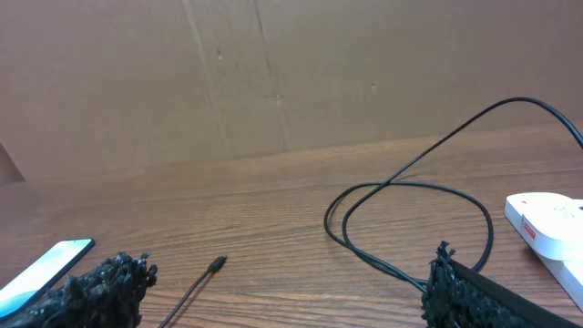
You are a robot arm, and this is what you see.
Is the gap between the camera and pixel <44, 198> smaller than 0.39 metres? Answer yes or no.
No
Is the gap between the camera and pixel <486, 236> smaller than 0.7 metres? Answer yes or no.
Yes
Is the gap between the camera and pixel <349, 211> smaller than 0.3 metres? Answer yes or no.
No
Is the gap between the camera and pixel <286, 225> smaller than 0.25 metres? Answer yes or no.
No
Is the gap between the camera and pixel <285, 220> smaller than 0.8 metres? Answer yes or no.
Yes
